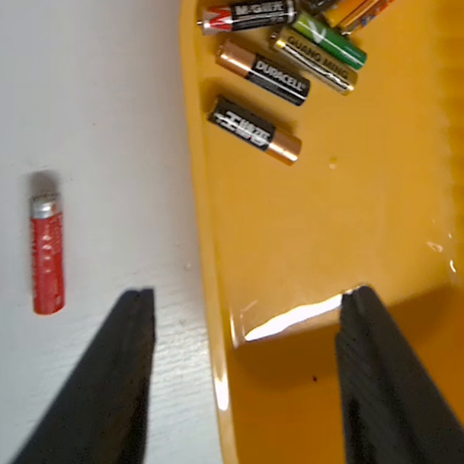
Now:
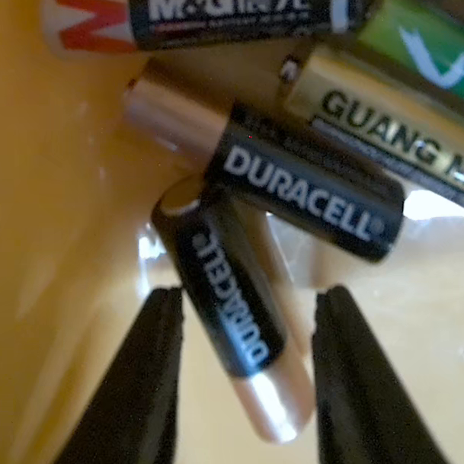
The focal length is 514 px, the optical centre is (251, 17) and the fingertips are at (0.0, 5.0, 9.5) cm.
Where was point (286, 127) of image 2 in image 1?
[272, 56]
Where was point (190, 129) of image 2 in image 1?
[244, 53]
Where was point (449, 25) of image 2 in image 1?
[318, 22]
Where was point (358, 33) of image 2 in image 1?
[294, 23]
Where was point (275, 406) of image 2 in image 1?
[284, 152]
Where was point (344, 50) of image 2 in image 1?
[290, 29]
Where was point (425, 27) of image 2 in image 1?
[312, 23]
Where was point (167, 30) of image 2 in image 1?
[241, 19]
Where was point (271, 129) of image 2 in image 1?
[268, 57]
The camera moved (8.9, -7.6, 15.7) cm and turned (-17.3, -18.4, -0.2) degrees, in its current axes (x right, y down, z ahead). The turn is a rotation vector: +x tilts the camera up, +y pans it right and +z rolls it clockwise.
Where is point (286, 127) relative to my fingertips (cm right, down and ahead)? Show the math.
Same point in image 1: (272, 56)
Lens distortion: small
Corrected for the turn = (272, 56) rotated by (17.3, 18.4, 0.2) degrees = (450, -105)
Disparity in y = -105 - 127 = -232 px
Pixels from centre = -105 - 17 = -122 px
Depth = (focal length × move down - pixels from centre × move ahead) / disparity = (514 × (-7.6) - (-122) × 15.7) / (-232) = (-3906.4 - (-1915.4)) / (-232) = -1991 / (-232) = 8.6 cm
Right of the camera = (x - centre x) × depth / focal length = (286 - 251) × 8.6 / 514 = 0.6 cm
Down from the camera = (y - centre y) × depth / focal length = (127 - 17) × 8.6 / 514 = 1.8 cm
Offset = (right, down, depth) - fingertips = (0.6, 1.8, 8.6) - (0.0, 5.0, 9.5) = (0.6, -3.2, -0.9) cm
Between the fingers? no
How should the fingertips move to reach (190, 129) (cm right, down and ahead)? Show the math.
Same point in image 1: (244, 53)
Lens distortion: small
Corrected for the turn = (244, 53) rotated by (17.3, 18.4, 0.2) degrees = (418, -108)
Disparity in y = -108 - 129 = -237 px
Pixels from centre = -108 - 17 = -125 px
Depth = (focal length × move down - pixels from centre × move ahead) / disparity = (514 × (-7.6) - (-125) × 15.7) / (-237) = (-3906.4 - (-1962.5)) / (-237) = -1943.9 / (-237) = 8.2 cm
Right of the camera = (x - centre x) × depth / focal length = (190 - 251) × 8.2 / 514 = -1.0 cm
Down from the camera = (y - centre y) × depth / focal length = (129 - 17) × 8.2 / 514 = 1.8 cm
Offset = (right, down, depth) - fingertips = (-1.0, 1.8, 8.2) - (0.0, 5.0, 9.5) = (-1.0, -3.2, -1.3) cm
Between the fingers? no
